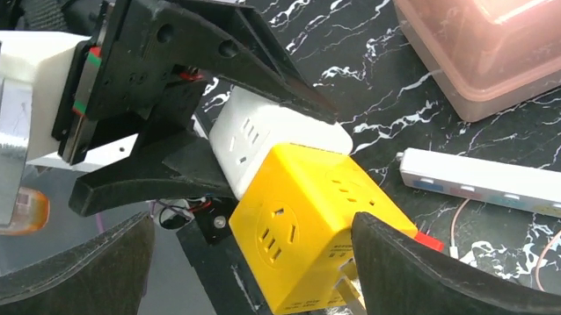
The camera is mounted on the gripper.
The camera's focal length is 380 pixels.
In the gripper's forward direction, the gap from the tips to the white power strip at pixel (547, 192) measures 5 inches.
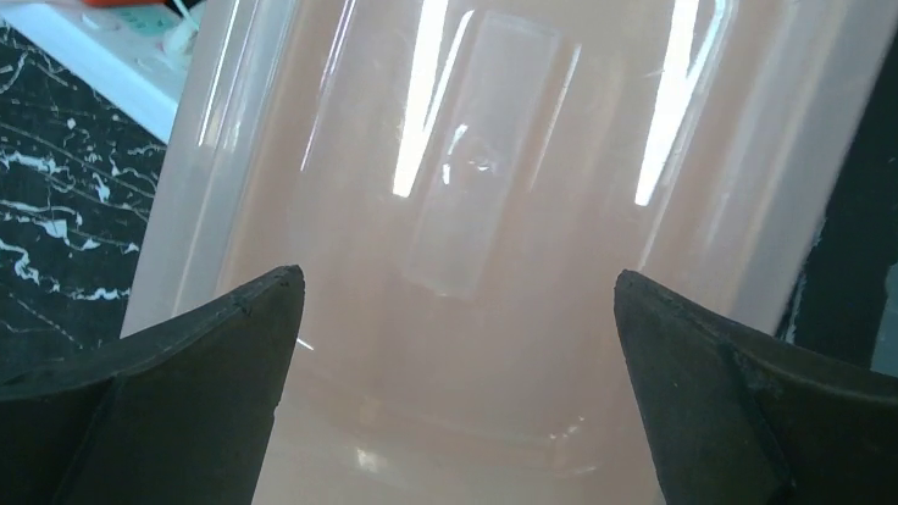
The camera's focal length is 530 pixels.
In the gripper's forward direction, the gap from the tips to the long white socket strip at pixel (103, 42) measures 7 inches.
